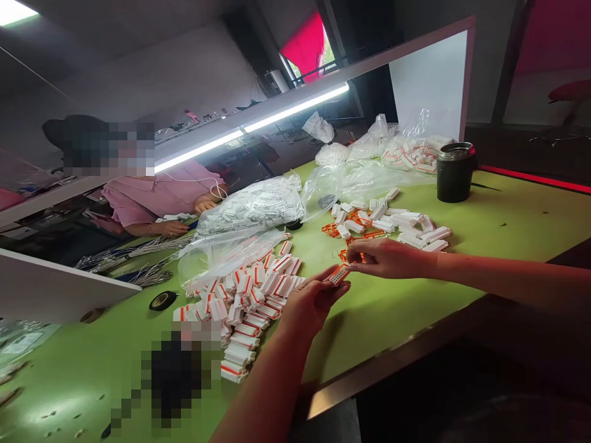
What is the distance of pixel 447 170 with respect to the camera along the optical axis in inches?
13.78

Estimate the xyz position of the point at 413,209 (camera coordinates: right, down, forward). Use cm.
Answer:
(28.3, -3.9, 43.7)

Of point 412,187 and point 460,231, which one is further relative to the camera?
point 412,187

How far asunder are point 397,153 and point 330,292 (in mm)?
516

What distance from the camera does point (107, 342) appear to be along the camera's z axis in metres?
0.596

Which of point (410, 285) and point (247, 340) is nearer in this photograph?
point (410, 285)

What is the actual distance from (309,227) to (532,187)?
52.1cm

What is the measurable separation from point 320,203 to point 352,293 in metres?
0.345

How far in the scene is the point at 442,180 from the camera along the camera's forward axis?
1.219ft

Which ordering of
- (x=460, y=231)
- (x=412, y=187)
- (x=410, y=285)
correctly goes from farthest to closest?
(x=412, y=187) → (x=460, y=231) → (x=410, y=285)

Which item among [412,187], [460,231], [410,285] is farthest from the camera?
[412,187]

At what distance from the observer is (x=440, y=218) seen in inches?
15.07

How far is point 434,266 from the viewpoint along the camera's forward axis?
0.760ft

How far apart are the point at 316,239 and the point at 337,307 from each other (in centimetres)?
22.2

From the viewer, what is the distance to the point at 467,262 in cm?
22.2

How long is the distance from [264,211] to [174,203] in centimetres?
66.7

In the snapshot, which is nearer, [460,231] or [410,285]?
[410,285]

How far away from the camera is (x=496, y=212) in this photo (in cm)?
33.2

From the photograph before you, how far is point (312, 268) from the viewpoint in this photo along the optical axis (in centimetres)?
44.4

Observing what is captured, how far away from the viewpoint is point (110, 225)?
7.944 feet

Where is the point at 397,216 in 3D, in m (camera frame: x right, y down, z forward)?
(0.217, -0.013, 0.394)

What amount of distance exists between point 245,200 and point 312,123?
1.569ft

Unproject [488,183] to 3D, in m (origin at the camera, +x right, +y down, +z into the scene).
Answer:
(0.448, -0.119, 0.389)
